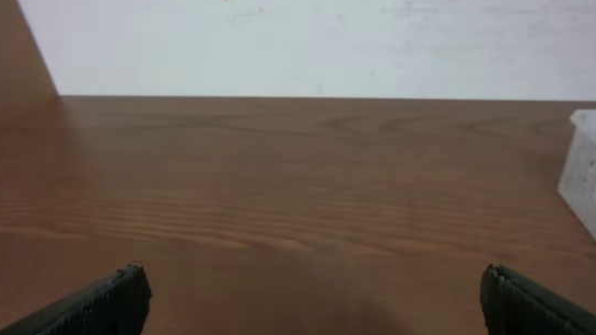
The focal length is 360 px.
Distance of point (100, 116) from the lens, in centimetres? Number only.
59.9

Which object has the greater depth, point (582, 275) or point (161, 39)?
point (161, 39)

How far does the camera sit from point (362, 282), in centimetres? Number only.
29.4

